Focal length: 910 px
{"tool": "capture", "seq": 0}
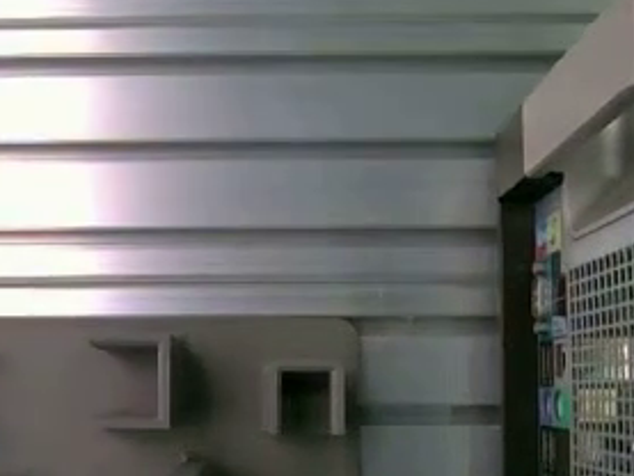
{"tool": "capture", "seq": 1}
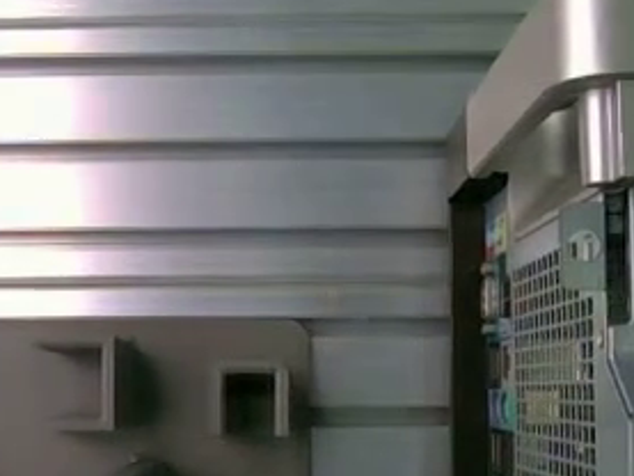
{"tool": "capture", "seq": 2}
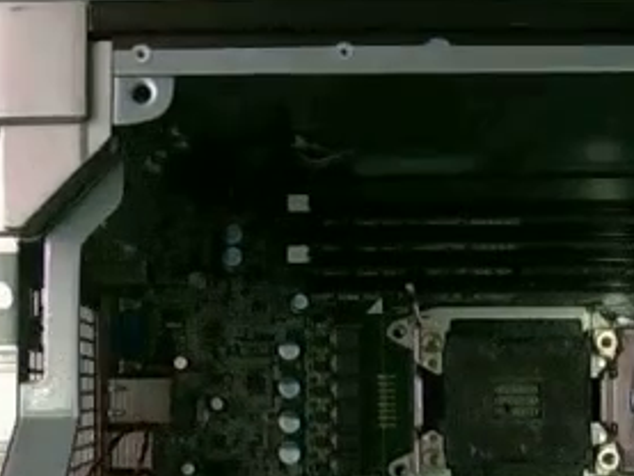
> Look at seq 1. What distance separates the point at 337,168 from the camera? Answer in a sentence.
Its depth is about 41.7 centimetres.
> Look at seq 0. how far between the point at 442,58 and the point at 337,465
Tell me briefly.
Estimated: 18.9 centimetres.
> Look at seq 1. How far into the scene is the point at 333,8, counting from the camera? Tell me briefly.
Somewhere near 42.9 centimetres.
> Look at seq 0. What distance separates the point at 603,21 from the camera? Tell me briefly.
Close to 28.3 centimetres.
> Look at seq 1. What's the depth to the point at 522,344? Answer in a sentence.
The point at 522,344 sits about 33.7 centimetres away.
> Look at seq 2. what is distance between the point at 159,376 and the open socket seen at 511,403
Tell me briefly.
14.1 centimetres
